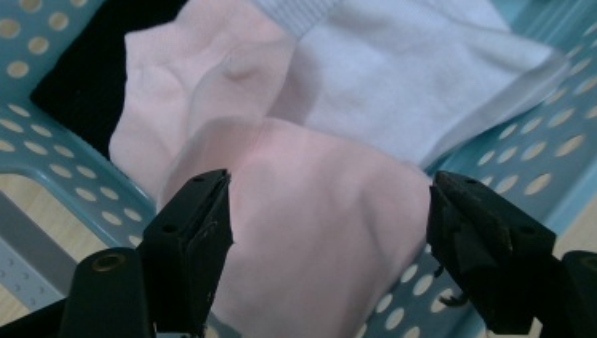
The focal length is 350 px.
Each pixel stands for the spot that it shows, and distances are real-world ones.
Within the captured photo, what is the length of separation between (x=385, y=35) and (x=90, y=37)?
147 mm

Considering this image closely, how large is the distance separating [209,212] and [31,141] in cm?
11.5

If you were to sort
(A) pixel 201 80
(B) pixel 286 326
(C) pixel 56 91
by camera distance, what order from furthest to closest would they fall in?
(C) pixel 56 91 → (A) pixel 201 80 → (B) pixel 286 326

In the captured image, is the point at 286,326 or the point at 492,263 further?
the point at 286,326

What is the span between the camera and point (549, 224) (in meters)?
0.088

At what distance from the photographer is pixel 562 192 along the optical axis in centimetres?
9.1

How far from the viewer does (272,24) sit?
15.6cm

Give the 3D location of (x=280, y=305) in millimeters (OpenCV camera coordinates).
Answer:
(-7, 54, 136)

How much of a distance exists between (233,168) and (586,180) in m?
0.115

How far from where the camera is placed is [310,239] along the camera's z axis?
0.140 meters

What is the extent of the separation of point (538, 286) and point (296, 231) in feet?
0.292

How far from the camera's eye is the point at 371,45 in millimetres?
148

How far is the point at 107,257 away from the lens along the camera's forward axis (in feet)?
0.223

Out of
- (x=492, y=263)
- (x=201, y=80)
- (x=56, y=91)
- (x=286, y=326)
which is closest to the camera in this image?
(x=492, y=263)

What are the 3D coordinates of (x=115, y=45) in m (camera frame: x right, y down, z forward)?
(-0.093, -0.063, 0.178)

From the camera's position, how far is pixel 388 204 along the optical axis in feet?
0.414

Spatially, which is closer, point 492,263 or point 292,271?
point 492,263

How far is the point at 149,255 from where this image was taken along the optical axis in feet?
0.225

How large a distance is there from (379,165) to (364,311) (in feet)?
0.193

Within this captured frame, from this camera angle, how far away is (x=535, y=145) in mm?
122

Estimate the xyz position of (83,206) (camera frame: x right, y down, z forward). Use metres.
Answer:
(-0.084, 0.015, 0.134)

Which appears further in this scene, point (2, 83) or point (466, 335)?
point (2, 83)

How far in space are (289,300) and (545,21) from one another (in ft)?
0.604
